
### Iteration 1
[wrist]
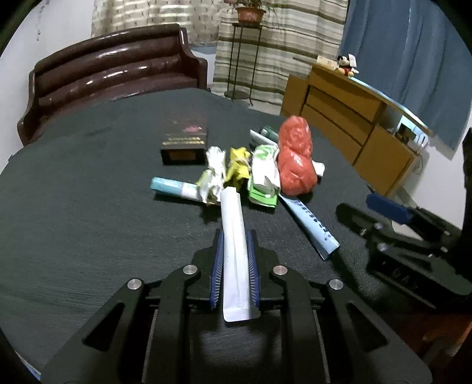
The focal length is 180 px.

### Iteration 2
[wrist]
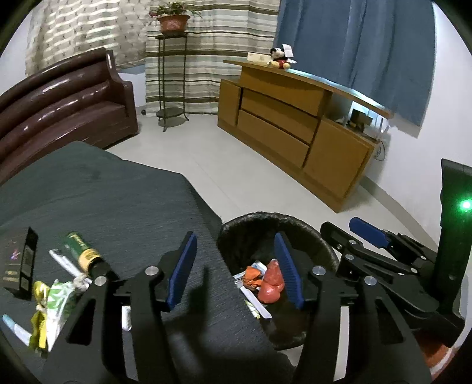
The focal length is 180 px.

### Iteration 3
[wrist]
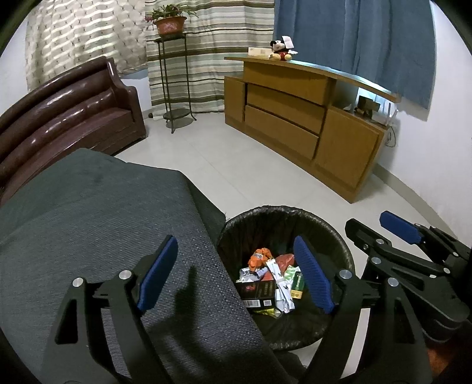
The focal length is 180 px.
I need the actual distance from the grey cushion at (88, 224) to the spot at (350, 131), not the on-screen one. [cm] 100.9 centimeters
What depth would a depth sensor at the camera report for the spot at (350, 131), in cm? 75.3 centimeters
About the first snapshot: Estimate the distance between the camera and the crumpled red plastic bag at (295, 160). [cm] 18.6 centimeters
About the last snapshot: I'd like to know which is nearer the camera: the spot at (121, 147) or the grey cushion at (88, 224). the grey cushion at (88, 224)
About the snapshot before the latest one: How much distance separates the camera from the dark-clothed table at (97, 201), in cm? 17.8 centimeters
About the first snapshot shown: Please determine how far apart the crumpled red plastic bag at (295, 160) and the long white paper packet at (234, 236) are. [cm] 11.4 centimeters
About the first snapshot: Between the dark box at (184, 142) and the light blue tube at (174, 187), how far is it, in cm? 6.7 centimeters
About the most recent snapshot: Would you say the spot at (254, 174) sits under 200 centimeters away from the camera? yes
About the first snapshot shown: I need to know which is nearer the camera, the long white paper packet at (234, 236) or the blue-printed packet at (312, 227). the long white paper packet
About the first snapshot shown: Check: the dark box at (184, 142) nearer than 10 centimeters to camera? no
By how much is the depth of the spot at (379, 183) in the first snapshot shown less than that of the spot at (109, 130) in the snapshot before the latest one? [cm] 30.4 centimeters
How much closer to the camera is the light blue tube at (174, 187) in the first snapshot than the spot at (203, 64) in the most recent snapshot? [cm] 137.5 centimeters
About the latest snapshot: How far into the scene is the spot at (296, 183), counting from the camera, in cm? 107.2 centimeters
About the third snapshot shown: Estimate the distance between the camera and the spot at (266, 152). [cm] 132.6 centimeters
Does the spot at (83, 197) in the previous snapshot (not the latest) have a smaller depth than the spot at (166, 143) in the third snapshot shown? yes
